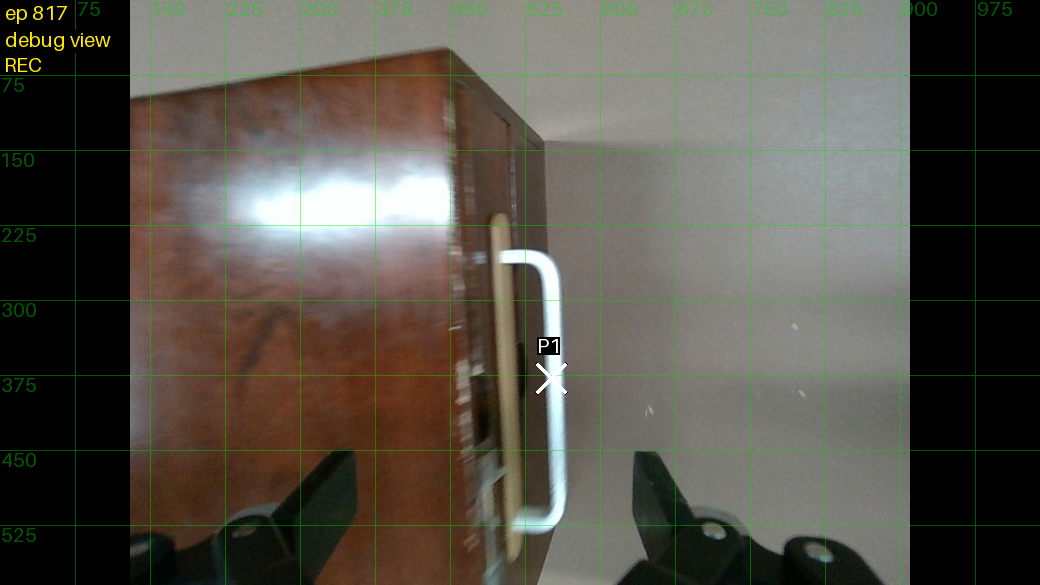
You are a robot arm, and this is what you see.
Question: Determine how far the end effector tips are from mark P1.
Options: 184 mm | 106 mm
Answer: 106 mm

